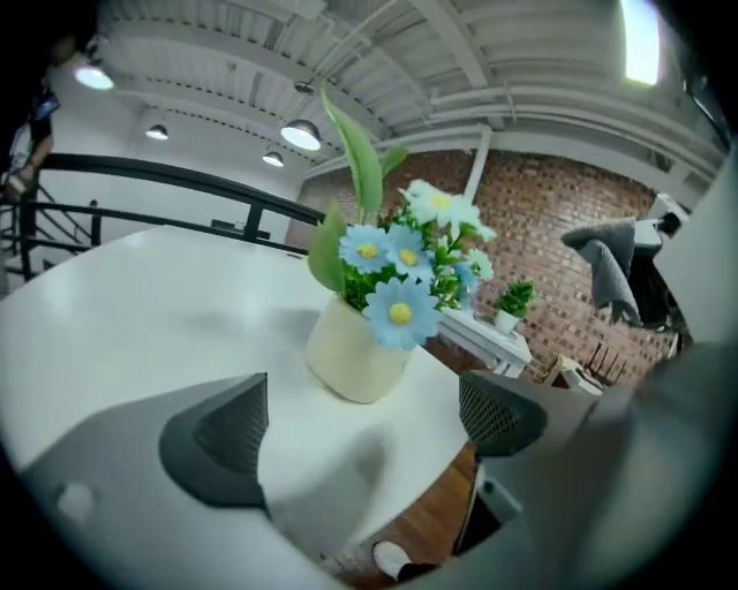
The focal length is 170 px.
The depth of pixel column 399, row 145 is 2.16 metres.
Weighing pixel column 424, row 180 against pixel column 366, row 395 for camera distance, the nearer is pixel column 366, row 395.
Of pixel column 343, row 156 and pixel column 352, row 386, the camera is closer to pixel column 352, row 386.
